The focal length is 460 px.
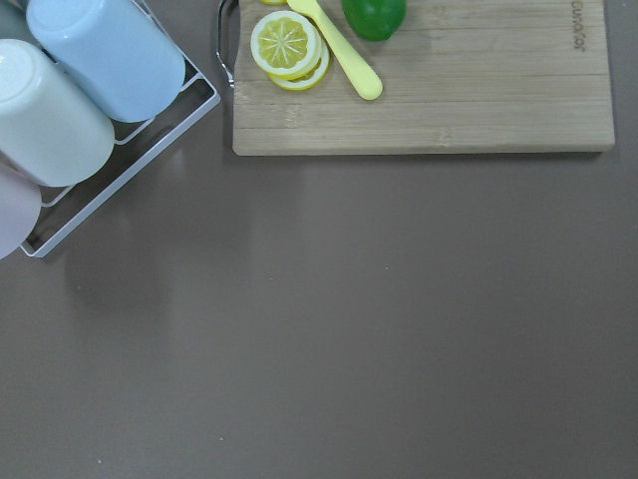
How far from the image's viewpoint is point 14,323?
0.423 metres

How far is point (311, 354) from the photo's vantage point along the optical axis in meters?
0.402

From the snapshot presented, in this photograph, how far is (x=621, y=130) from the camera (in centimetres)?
40.8

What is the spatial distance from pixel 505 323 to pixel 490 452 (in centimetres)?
10.7

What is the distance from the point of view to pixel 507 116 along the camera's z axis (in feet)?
1.312

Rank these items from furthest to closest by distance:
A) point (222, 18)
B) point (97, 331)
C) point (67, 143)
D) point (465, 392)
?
point (222, 18) → point (97, 331) → point (465, 392) → point (67, 143)

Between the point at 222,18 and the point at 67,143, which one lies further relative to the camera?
the point at 222,18

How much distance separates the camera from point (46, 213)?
431 millimetres

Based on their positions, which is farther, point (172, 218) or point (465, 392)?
point (172, 218)

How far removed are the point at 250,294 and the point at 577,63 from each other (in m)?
0.350

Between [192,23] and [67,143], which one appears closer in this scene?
[67,143]

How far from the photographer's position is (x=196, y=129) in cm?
43.3

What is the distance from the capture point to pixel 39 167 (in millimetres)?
320

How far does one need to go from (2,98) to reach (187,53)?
20.4 cm

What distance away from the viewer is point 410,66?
410 millimetres

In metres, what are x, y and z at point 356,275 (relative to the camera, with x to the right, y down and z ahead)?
(0.032, 0.030, 0.408)

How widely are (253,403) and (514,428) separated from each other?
0.723 feet

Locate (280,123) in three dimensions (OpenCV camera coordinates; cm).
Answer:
(-3.4, -10.6, 41.2)

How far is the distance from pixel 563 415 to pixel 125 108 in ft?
1.380

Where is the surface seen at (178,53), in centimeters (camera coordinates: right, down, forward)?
(-10.6, -14.3, 35.0)

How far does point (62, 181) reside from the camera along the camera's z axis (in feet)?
1.103

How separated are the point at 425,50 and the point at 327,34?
0.287 ft

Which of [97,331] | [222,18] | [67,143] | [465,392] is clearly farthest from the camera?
[222,18]
